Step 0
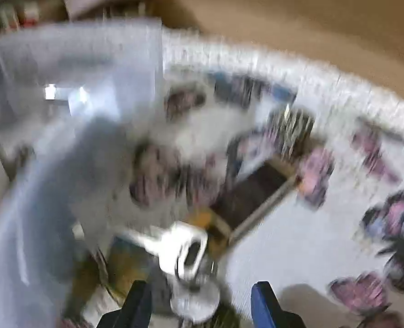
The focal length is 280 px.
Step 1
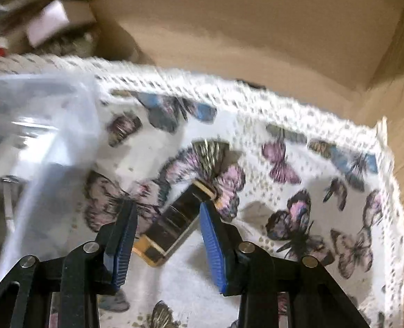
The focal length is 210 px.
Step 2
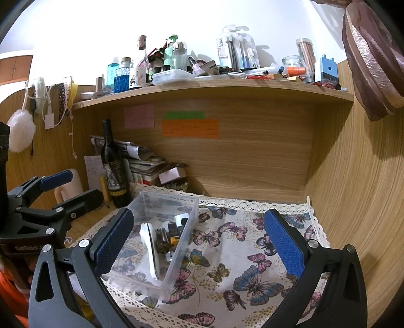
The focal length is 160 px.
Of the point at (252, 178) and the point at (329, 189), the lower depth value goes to the point at (329, 189).
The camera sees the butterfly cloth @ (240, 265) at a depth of 10.5 inches.
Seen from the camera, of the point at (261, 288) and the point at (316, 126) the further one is the point at (316, 126).
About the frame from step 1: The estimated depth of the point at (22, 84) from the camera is 4.9 inches.
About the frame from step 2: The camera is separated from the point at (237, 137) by 18.8 inches.
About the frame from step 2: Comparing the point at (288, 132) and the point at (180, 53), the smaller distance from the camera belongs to the point at (180, 53).
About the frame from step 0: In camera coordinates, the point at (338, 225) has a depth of 6.2 inches.
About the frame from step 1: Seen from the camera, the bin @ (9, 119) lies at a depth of 6.5 inches.
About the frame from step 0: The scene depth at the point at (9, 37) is 7.2 inches.
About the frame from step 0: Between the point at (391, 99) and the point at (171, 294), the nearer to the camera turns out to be the point at (171, 294).
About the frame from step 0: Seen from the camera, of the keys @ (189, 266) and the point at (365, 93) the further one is the point at (365, 93).
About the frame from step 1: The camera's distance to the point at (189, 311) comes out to 5.1 inches.
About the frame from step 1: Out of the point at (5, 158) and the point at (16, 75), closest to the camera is the point at (16, 75).
